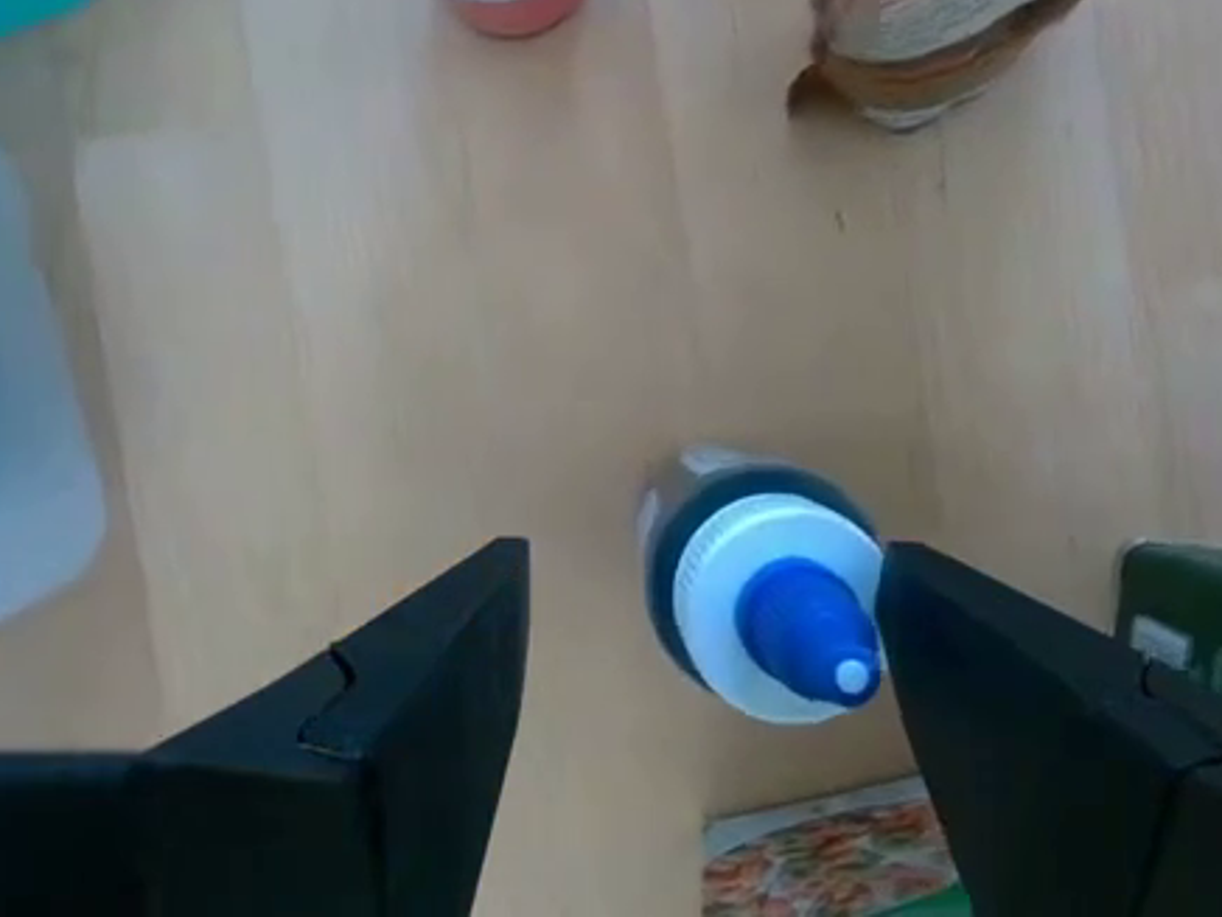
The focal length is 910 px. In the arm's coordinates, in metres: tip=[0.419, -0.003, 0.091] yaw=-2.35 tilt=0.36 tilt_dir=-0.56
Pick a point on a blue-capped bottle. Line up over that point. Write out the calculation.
Blue-capped bottle: pixel (763, 556)
Going straight down, the gripper lands at: (703, 579)
Gap right in the picture: about 0.008 m
Gap up in the picture: about 0.002 m
Picture right, in the arm's axes = (cos(yaw), sin(yaw)) = (cos(-2.35), sin(-2.35)) = (-0.703, -0.711)
Picture up, in the arm's axes = (-sin(yaw), cos(yaw)) = (0.711, -0.703)
Move = gap right * picture right + gap up * picture up = 0.008 * (-0.703, -0.711) + 0.002 * (0.711, -0.703) = (-0.004, -0.007) m
Goal = tip + move = (0.419, -0.003) + (-0.004, -0.007) = (0.415, -0.010) m
Length of the move = sqrt((-0.004)^2 + (-0.007)^2) = 0.008 m
Lined up before moving (within 0.02 m)? 0.008 < 0.02, so yes
